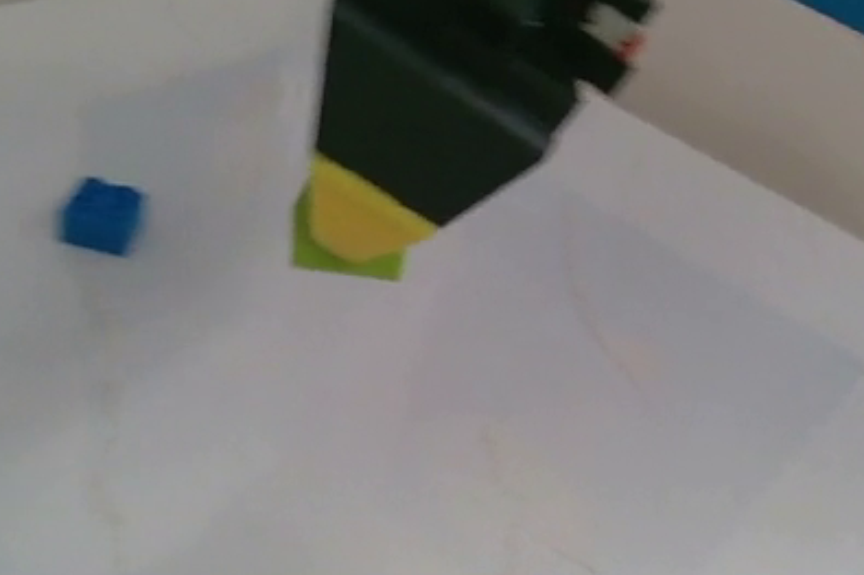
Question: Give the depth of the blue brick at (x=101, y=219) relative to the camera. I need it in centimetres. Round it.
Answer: 41 cm.

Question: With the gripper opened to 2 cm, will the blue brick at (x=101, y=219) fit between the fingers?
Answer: No.

